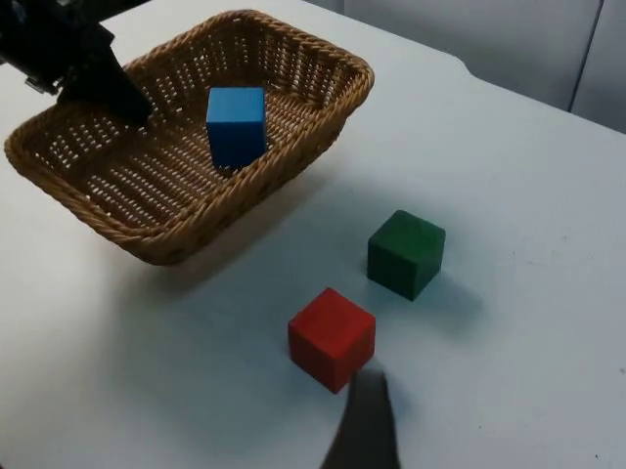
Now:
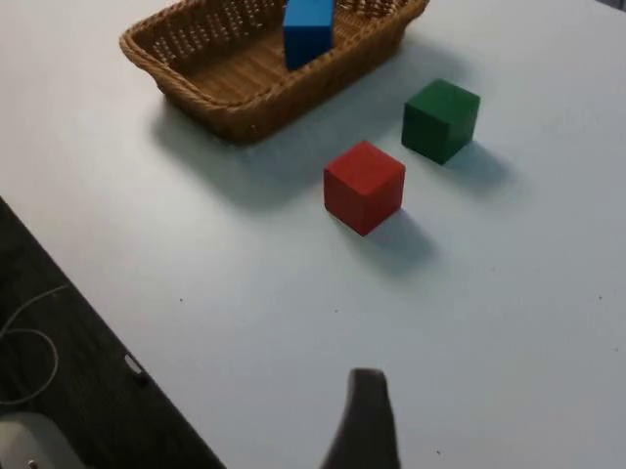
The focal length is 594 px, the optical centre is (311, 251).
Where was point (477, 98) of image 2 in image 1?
[442, 231]
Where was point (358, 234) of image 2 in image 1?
[329, 390]
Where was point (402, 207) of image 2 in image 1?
[374, 356]
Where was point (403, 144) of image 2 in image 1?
[369, 278]
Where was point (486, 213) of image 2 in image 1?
[462, 357]
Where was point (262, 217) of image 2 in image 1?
[223, 375]
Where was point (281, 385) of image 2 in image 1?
out of view
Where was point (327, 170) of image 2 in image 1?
[291, 326]
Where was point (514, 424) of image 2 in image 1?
out of view
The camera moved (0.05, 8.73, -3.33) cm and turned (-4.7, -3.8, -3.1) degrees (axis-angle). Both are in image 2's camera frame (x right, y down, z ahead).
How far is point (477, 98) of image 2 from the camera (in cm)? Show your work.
Same point in image 1: (442, 231)
Lens distortion: small
With the camera's turn undone = (442, 231) rotated by (4.7, 3.8, 3.1) degrees = (487, 190)
Disparity in y = 190 − 98 = 92 px
Pixels from centre = 190 − 251 = -61 px
Depth = (focal length × move down − pixels from centre × move ahead) / disparity = (594 × 8.73 − (-61) × (-3.33)) / 92 = (5185.62 − 203.13) / 92 = 4982.49 / 92 = 54.2 cm
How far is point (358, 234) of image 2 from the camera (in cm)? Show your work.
Same point in image 1: (329, 390)
Lens distortion: small
With the camera's turn undone = (329, 390) rotated by (4.7, 3.8, 3.1) degrees = (362, 342)
Disparity in y = 342 − 234 = 108 px
Pixels from centre = 342 − 251 = 91 px
Depth = (focal length × move down − pixels from centre × move ahead) / disparity = (594 × 8.73 − 91 × (-3.33)) / 108 = (5185.62 − (-303.03)) / 108 = 5488.65 / 108 = 50.8 cm
